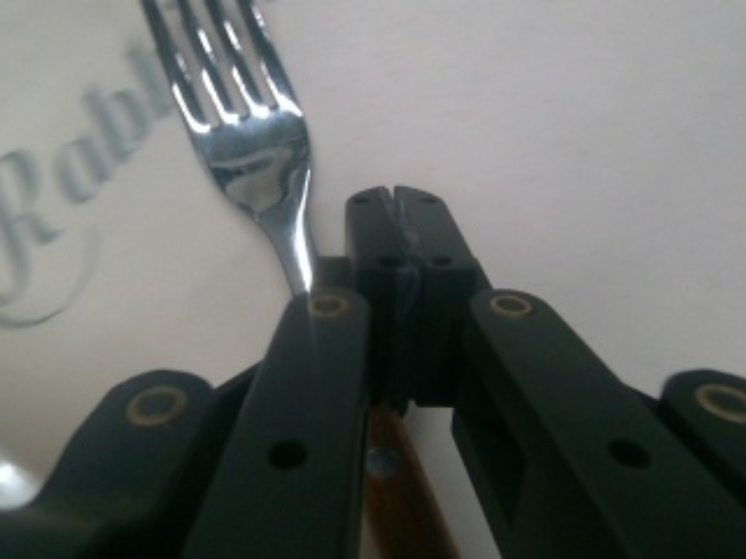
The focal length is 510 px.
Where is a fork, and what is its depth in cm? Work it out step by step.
Location: (245, 122)
Opposite edges: (202, 155), (301, 114)
Size in the image = sqrt((301 - 202)**2 + (155 - 114)**2) = 107 px
Physical size ~ 2.3 cm
Depth = focal length * physical size / size in the image = 510 * 2.3 / 107 = 11.0 cm
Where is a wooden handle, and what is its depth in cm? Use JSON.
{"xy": [406, 520], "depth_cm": 9.3}
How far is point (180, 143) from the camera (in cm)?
11.0
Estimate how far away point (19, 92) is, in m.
0.108
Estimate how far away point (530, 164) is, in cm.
11.3
